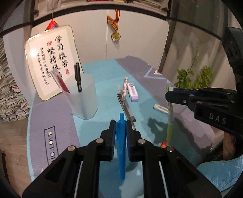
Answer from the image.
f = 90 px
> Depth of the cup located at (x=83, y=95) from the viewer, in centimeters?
16.8 cm, roughly.
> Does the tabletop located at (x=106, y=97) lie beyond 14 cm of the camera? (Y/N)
Y
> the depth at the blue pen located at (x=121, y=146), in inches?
Depth: 4.2 in.
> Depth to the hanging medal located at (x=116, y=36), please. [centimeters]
Maybe 51.0 cm.
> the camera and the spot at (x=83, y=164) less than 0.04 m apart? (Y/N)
N
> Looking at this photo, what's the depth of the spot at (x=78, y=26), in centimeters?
Its depth is about 38.6 cm.
